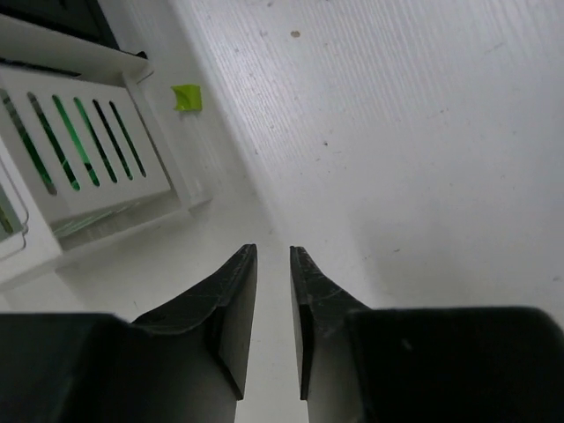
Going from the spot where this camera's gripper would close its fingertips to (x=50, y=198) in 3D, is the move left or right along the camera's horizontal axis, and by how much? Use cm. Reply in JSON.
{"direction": "left", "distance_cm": 9.2}

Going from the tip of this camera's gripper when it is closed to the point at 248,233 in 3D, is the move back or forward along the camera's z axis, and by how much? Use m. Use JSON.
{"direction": "forward", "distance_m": 0.106}

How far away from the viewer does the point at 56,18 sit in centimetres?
19.5

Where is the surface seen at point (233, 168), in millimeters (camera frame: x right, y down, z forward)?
(-37, -34, 247)

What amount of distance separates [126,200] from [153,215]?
0.254ft

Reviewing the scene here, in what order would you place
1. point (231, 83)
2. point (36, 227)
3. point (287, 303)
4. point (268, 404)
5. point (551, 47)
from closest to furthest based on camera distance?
1. point (36, 227)
2. point (551, 47)
3. point (231, 83)
4. point (287, 303)
5. point (268, 404)

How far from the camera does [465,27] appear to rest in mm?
190

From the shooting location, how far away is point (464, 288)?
22.3 centimetres

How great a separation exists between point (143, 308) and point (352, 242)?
0.632ft

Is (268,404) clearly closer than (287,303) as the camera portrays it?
No

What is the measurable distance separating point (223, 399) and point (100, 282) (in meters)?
0.262

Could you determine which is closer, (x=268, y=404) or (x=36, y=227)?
(x=36, y=227)

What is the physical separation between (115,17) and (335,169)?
19.2 cm

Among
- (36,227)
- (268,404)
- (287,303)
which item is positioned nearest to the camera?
(36,227)

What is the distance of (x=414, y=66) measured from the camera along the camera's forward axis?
0.201 meters

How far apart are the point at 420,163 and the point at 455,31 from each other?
0.075m

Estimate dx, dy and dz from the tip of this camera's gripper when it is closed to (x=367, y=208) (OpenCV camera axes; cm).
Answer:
(6.0, -2.2, 7.9)

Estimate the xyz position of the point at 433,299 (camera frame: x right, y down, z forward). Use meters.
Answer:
(0.100, 0.056, 0.231)

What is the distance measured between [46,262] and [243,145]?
0.140 metres

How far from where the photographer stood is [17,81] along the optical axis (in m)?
0.155

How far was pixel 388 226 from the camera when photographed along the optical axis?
22.7cm

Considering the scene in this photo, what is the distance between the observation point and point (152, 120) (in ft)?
0.830

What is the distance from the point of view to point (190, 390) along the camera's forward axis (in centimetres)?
6.3

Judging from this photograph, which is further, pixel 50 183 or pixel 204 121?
pixel 204 121

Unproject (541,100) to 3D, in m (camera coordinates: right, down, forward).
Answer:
(0.142, -0.064, 0.189)

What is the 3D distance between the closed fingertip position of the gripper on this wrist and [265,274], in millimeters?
114

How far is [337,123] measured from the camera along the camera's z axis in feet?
0.723
